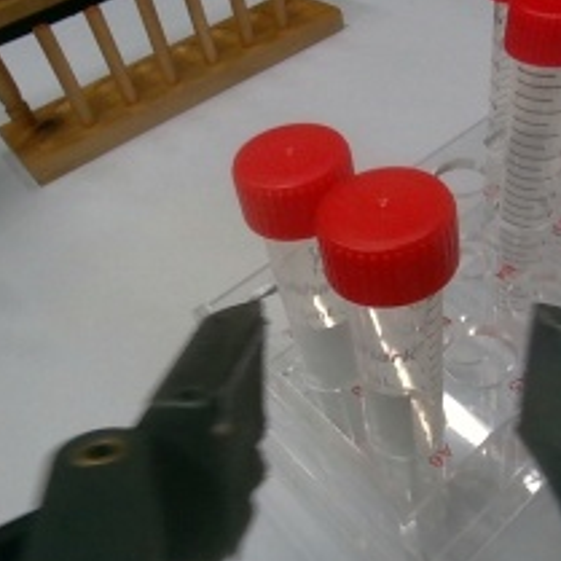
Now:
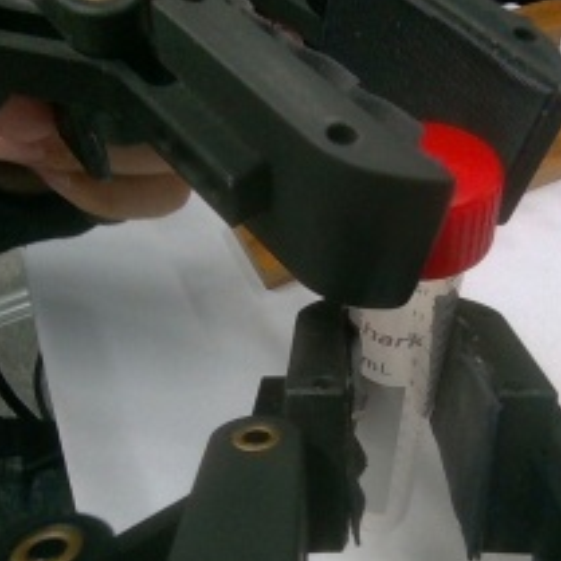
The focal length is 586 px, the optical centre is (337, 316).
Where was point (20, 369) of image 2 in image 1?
out of view
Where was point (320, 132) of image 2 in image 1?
moved
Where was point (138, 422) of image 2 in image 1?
out of view
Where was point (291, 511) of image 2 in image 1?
on the gripper
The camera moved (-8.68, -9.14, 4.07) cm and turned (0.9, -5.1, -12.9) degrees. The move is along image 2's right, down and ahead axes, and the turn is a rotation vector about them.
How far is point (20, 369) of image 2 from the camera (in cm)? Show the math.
Same point in image 1: out of view, so can't triangulate
Depth ≈ 117.8 cm
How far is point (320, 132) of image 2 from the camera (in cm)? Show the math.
Same point in image 1: it moved, so can't triangulate
Depth ≈ 6.9 cm
